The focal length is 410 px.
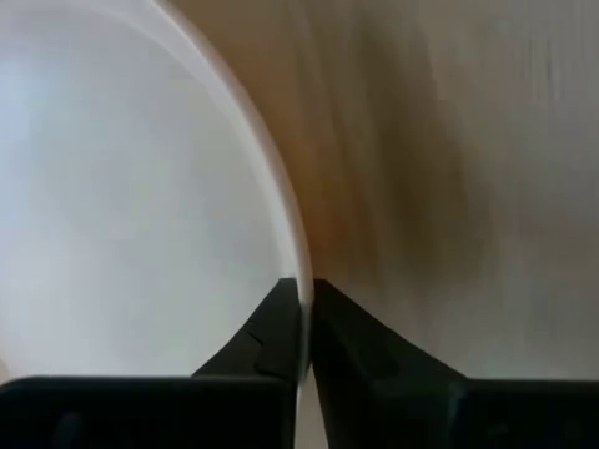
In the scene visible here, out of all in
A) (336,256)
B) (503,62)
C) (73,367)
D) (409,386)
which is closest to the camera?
(409,386)

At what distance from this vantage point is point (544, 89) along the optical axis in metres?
0.088

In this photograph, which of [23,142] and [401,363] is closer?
[401,363]

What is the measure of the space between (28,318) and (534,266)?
171 millimetres

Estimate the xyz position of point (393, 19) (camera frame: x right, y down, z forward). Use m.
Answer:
(0.021, -0.046, 0.092)

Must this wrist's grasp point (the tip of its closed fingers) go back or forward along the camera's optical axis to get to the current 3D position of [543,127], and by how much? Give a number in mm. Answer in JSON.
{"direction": "back", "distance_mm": 19}

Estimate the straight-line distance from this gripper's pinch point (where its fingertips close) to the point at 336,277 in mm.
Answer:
11

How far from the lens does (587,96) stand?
0.285ft

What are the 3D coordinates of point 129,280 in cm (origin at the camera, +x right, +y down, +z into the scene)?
(-5.7, 1.9, 13.1)

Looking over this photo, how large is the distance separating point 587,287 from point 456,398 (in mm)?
78

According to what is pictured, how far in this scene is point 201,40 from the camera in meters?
0.101

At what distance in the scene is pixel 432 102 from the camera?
0.312 feet

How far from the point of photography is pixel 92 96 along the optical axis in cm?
11.5

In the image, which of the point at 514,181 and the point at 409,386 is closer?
the point at 409,386

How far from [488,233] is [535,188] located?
0.014 meters

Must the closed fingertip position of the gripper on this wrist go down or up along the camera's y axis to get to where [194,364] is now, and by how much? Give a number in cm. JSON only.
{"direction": "down", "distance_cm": 2.7}

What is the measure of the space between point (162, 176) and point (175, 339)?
0.178 ft

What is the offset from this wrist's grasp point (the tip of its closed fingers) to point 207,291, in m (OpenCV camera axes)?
(-0.030, 0.000, 0.011)

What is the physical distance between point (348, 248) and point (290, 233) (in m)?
0.021

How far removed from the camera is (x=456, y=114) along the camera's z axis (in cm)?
9.4

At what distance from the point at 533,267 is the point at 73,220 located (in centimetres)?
13.7

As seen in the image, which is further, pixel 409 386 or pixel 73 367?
pixel 73 367

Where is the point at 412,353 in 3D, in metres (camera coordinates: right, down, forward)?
(0.018, 0.021, 0.067)

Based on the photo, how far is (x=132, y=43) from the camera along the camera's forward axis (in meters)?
0.106

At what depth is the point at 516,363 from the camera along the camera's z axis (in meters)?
0.109

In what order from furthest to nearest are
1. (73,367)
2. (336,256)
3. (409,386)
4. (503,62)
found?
(73,367), (336,256), (503,62), (409,386)

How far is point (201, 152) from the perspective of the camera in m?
0.108
